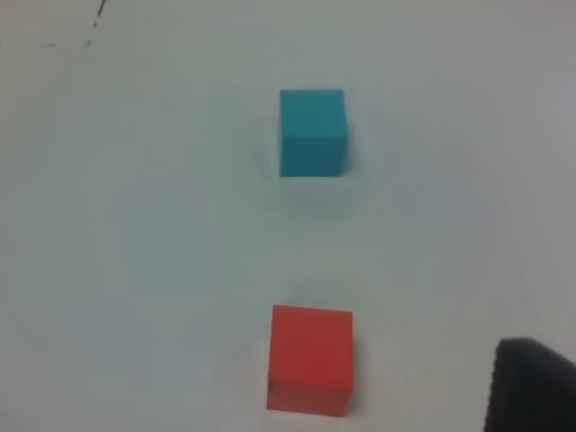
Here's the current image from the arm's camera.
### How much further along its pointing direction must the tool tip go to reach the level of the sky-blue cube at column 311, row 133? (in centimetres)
30.7 centimetres

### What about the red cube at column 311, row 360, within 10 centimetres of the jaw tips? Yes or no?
no

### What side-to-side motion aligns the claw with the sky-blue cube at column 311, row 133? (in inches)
right: 2.7 inches

